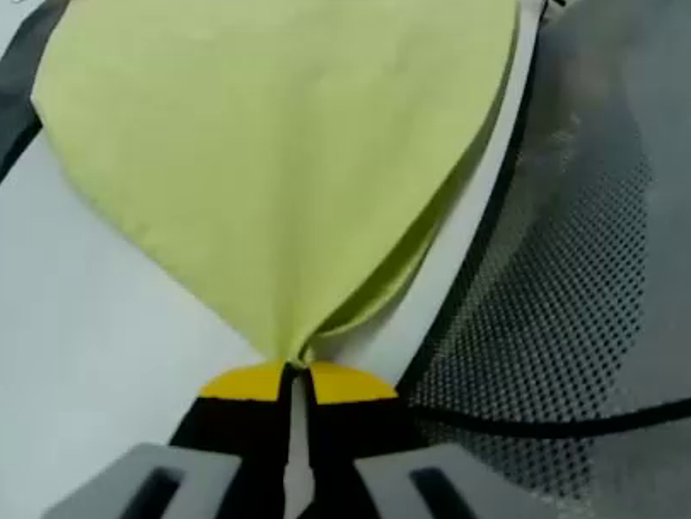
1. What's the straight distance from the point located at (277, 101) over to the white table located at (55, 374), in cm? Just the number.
18.2
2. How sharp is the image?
Somewhat soft and blurry
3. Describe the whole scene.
A yellow-green piece of fabric lies over a white surface, with one edge gathered between the gripper's two fingertips. On the right is a dark mesh item with black edging, and part of something dark shows at the upper left.
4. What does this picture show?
A gripper with black and yellow fingertips is pinching the edge of a yellow-green cloth over a white surface.
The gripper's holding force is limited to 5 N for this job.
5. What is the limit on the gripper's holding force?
5 N
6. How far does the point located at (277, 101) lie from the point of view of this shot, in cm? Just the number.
17.7
